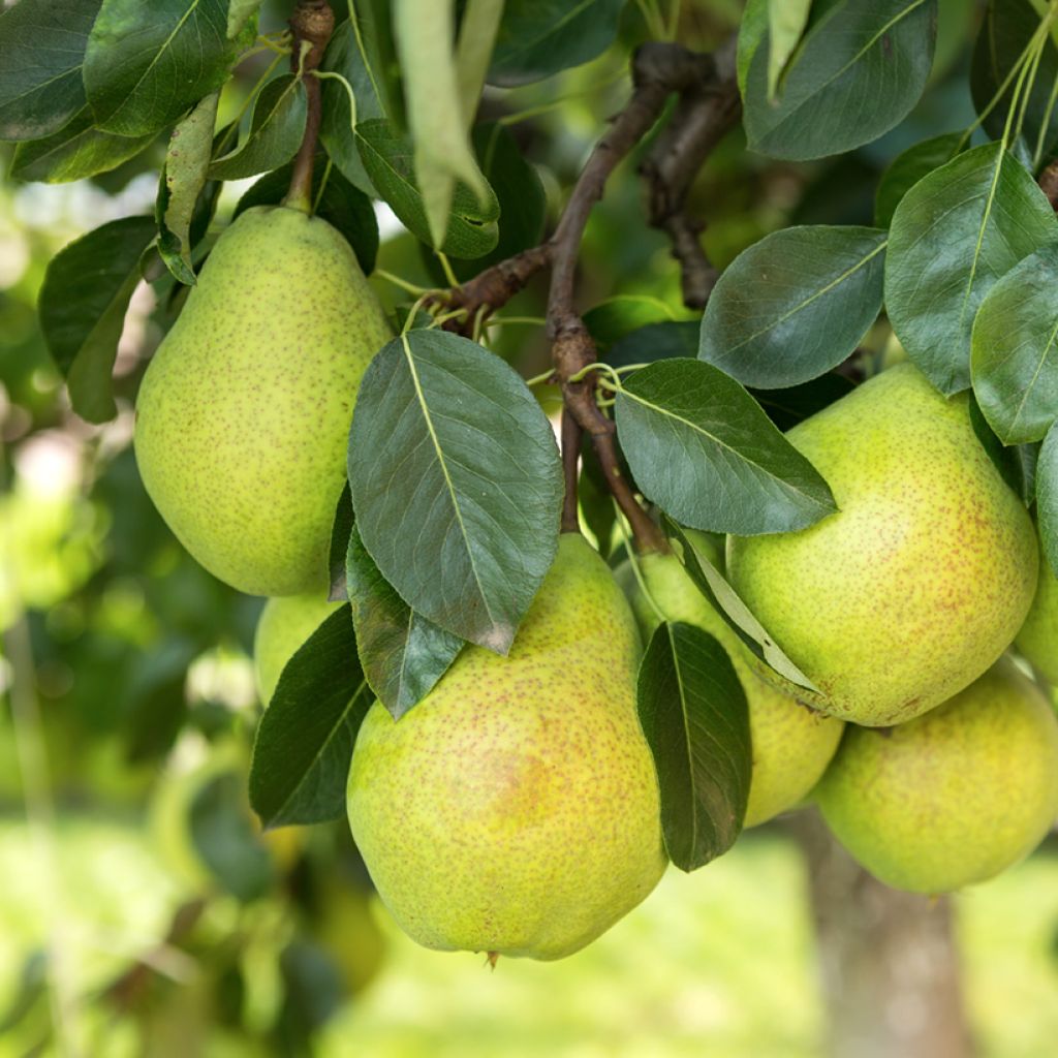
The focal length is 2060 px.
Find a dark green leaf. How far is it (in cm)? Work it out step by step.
Pixel: (454, 483)
Endpoints: (419, 331), (492, 648)
Span in the image = √((492 - 419)² + (648 - 331)²) = 325 px
Real span ≈ 7.5 cm
Distance = focal length · real span / span in the image = 2060 · 7.5 / 325 = 47.5 cm
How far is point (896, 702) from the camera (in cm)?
49.5
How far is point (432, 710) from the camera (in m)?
0.49
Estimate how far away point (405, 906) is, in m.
0.49
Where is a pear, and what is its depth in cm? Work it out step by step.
Pixel: (520, 781)
Endpoints: (449, 950), (605, 565)
Span in the image = √((605 - 449)² + (950 - 565)²) = 415 px
Real span ≈ 9.8 cm
Distance = focal length · real span / span in the image = 2060 · 9.8 / 415 = 48.6 cm
